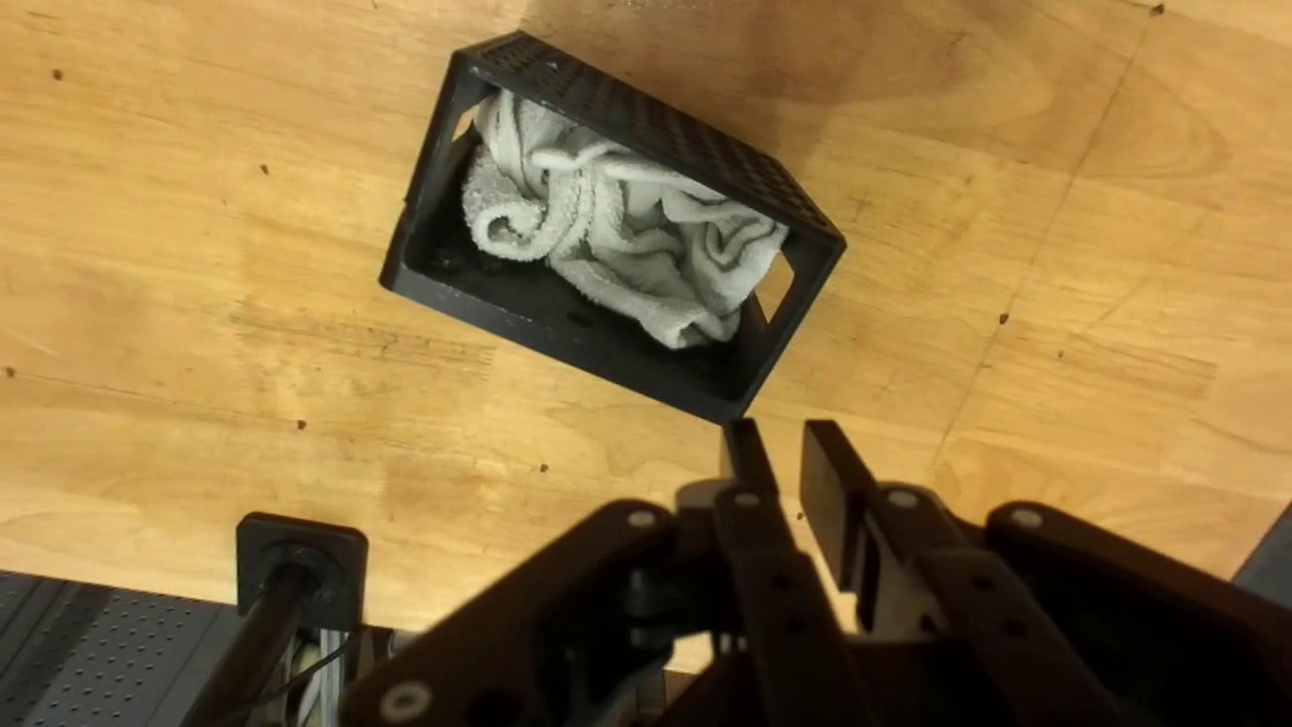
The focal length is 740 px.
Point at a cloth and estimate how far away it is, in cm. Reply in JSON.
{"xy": [661, 248], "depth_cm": 29.5}
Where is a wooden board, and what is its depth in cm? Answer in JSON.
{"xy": [1034, 144], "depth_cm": 35.6}
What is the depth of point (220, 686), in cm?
37.1
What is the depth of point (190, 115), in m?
0.34
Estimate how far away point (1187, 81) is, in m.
0.34
